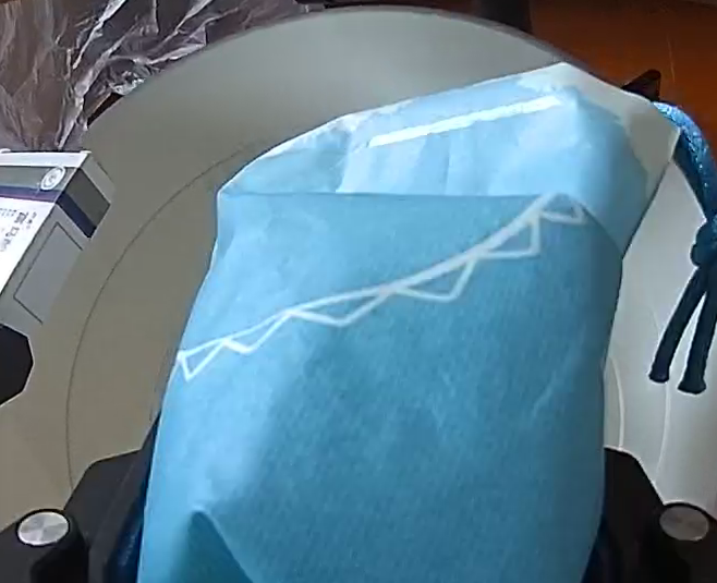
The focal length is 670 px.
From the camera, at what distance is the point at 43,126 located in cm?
60.5

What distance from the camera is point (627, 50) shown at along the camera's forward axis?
1067mm

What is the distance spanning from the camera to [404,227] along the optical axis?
0.288 feet

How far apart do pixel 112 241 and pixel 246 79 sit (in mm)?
95

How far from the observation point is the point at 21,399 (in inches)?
9.75

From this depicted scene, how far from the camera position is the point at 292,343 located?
3.19 inches

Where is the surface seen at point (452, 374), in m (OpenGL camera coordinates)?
(0.011, -0.009, -0.075)

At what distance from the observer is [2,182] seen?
175 mm

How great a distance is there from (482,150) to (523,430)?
44mm

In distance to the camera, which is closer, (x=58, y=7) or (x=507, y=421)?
(x=507, y=421)

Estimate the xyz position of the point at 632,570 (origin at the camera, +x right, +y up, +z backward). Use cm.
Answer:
(3.4, -3.6, -7.4)

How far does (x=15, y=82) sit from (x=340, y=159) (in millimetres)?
555

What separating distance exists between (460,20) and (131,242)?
0.579 feet

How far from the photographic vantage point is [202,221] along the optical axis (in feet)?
1.047

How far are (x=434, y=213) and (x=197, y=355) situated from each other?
0.126ft

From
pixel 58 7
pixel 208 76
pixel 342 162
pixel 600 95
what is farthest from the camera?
pixel 58 7

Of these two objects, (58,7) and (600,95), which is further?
(58,7)

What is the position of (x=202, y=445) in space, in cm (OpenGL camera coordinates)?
(-1.9, -1.9, -7.9)

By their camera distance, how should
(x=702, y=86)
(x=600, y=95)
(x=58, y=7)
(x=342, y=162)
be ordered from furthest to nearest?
(x=702, y=86)
(x=58, y=7)
(x=342, y=162)
(x=600, y=95)

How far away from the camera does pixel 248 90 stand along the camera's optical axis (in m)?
0.280

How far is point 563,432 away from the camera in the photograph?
0.074 meters

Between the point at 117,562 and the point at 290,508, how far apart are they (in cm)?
2.8

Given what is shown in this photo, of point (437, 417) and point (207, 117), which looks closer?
point (437, 417)
